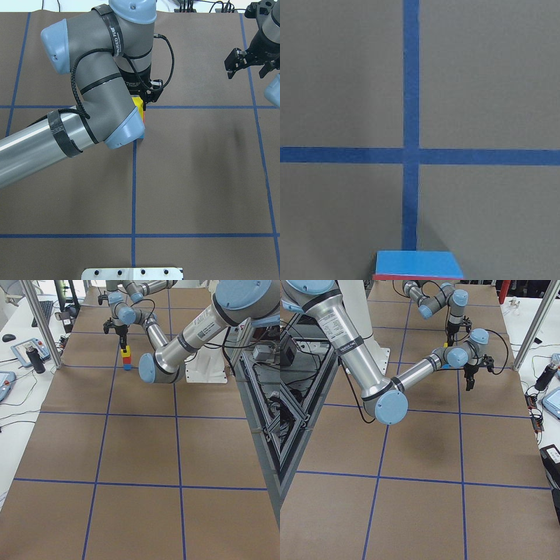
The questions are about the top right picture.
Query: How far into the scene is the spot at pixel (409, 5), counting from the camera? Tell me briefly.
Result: I'd say 28.6 centimeters.
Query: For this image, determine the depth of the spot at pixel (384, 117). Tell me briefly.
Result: Estimated at 28.7 centimeters.
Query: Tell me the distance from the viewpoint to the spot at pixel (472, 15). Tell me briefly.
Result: The spot at pixel (472, 15) sits about 28.9 centimeters away.
